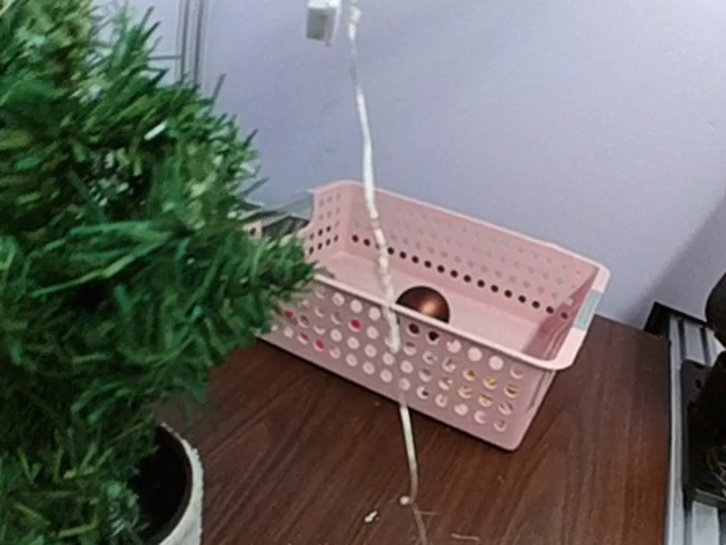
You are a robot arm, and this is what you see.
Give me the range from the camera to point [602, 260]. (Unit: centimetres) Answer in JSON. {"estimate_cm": 60.8}
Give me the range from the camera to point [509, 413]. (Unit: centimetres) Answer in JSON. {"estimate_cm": 34.2}
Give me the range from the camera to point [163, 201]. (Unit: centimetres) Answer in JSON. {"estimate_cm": 12.0}
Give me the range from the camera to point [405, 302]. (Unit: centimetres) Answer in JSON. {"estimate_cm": 45.0}
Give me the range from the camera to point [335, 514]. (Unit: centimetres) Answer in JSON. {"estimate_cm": 30.0}
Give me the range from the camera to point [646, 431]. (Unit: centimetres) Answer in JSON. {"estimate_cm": 38.7}
